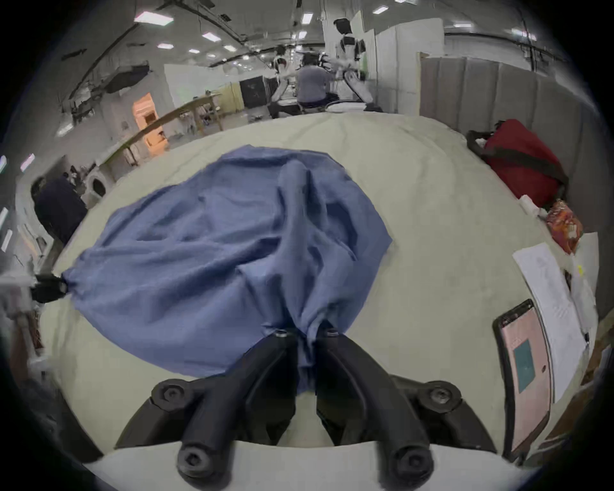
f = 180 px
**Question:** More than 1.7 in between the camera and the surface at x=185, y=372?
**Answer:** yes

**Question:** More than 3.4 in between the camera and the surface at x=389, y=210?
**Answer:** yes

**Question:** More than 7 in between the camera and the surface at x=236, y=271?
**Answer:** no

